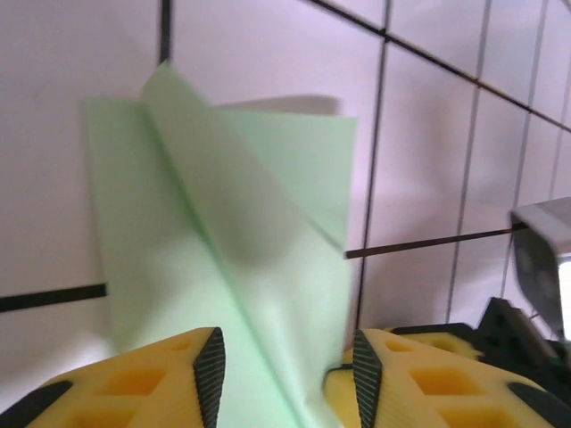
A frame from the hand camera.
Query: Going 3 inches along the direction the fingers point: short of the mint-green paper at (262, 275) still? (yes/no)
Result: No
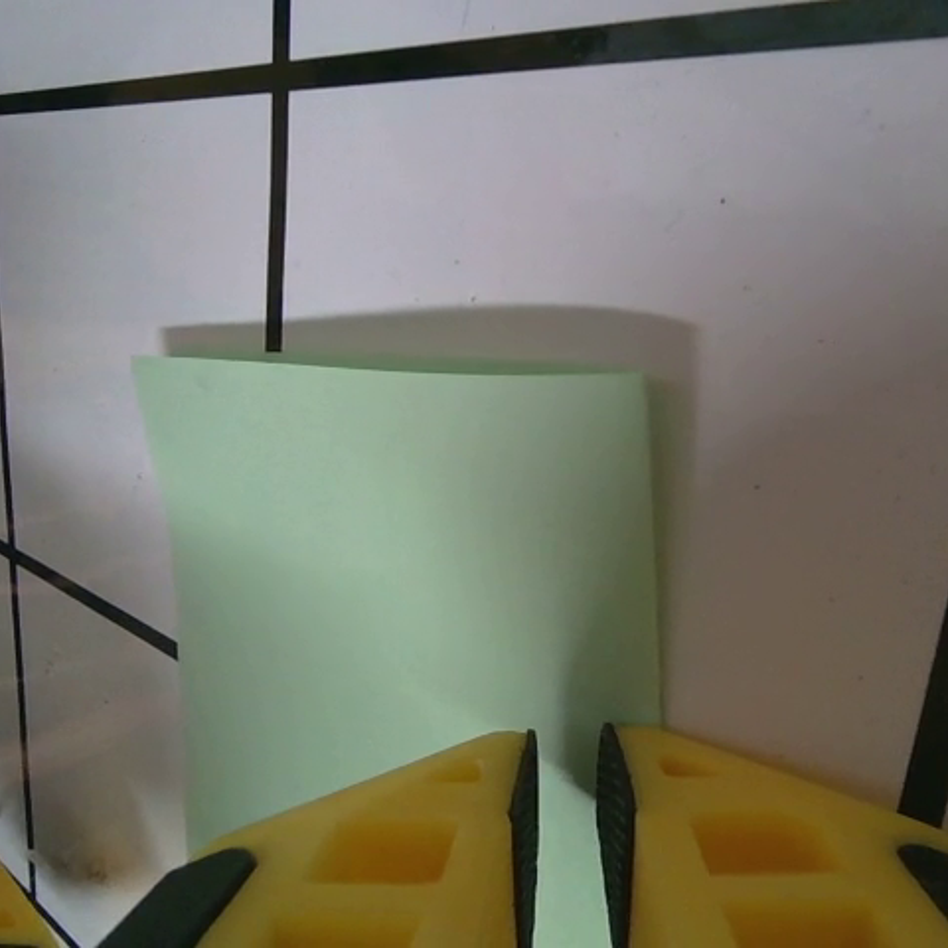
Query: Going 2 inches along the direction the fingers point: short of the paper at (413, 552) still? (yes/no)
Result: No
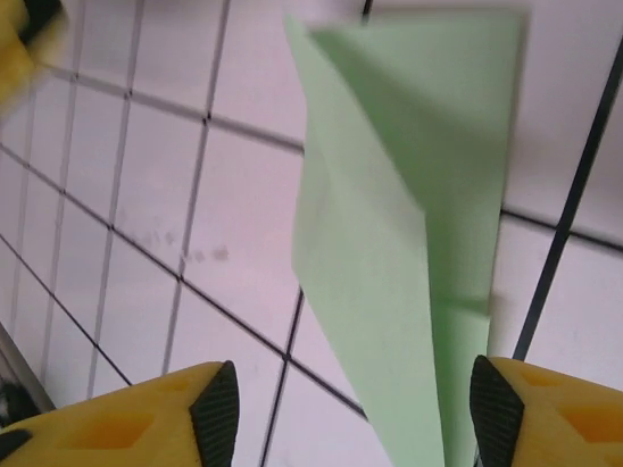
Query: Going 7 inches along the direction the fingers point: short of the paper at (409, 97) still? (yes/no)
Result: No
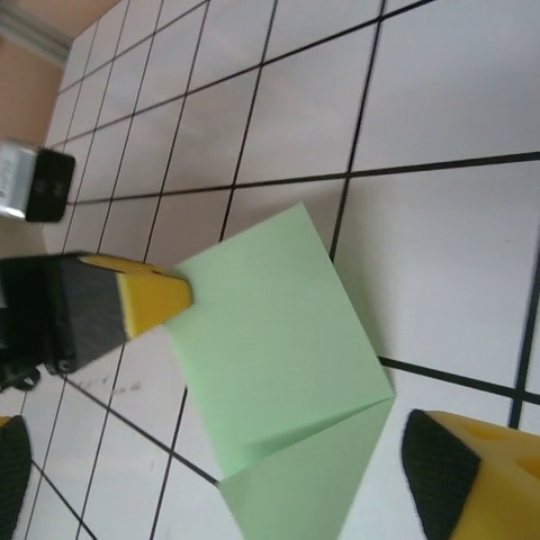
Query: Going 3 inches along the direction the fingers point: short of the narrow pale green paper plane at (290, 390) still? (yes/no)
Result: Yes
